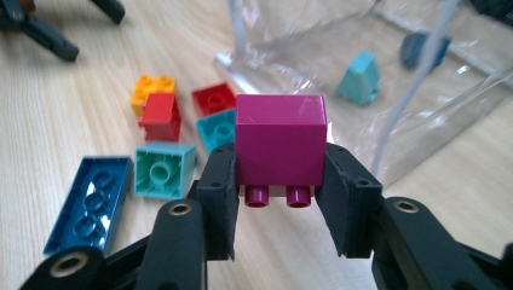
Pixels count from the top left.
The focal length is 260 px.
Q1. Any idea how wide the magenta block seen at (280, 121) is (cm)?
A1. 3.2 cm.

